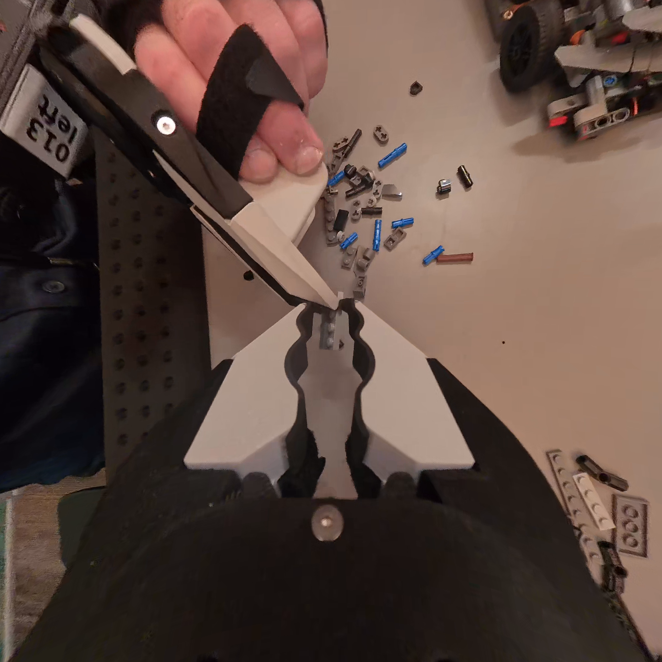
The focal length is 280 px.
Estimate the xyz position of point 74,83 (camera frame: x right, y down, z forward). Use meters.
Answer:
(-0.097, -0.093, 0.105)

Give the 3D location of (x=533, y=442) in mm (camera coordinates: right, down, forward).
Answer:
(130, 71, 178)

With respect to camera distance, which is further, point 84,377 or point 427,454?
point 84,377

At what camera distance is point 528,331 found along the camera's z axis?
0.608ft

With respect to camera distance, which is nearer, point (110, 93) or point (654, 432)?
point (110, 93)

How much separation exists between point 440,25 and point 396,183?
13.0 cm

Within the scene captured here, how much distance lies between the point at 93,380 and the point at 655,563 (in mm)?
456

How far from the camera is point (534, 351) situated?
0.18 meters

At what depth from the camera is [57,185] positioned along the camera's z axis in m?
0.15

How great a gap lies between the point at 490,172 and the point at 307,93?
138 millimetres

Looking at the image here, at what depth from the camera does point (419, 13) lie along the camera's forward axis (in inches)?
8.78

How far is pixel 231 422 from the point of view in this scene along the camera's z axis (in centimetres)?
7.2

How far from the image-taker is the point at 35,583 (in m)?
1.16

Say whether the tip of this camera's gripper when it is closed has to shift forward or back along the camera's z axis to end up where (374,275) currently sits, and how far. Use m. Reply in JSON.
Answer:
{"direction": "forward", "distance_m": 0.061}

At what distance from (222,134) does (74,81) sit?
0.06 metres

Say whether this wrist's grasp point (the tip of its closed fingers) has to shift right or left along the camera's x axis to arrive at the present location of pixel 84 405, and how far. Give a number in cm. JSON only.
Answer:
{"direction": "left", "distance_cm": 26.0}

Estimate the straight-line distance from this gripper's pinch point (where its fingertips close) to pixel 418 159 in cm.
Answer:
14.8

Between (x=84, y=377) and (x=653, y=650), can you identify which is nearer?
(x=653, y=650)

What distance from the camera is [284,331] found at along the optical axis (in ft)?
0.35

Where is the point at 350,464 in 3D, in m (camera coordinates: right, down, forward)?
(0.014, 0.099, 0.205)

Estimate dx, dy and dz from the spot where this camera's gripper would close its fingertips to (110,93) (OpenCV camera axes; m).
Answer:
(-0.078, -0.069, -0.055)

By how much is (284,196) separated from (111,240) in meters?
0.21

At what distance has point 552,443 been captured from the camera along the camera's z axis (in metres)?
0.18

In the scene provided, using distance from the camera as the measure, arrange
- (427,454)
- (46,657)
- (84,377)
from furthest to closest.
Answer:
(84,377), (427,454), (46,657)

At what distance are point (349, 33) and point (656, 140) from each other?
9.46 inches

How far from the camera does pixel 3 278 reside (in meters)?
0.22

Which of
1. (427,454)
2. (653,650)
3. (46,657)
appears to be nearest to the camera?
(46,657)
